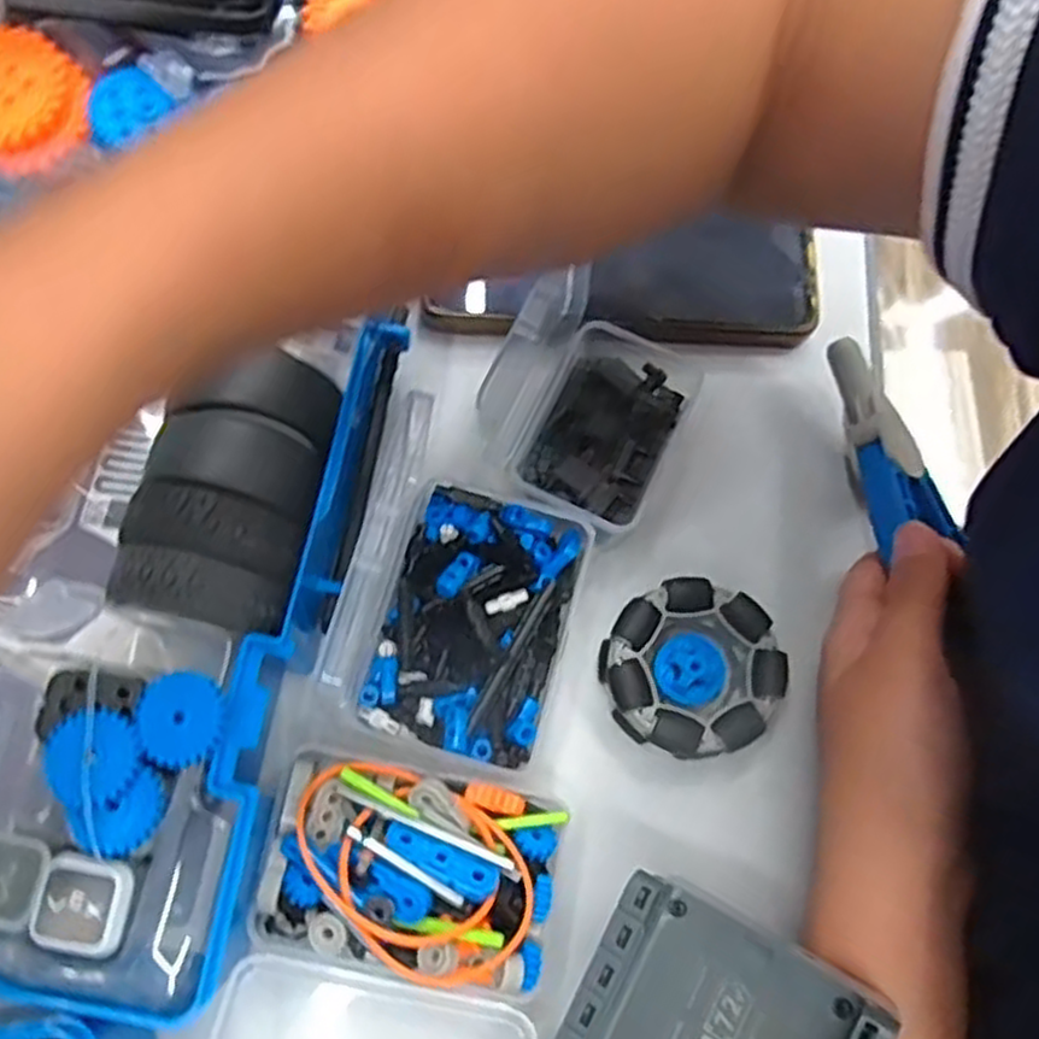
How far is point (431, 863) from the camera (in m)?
0.268
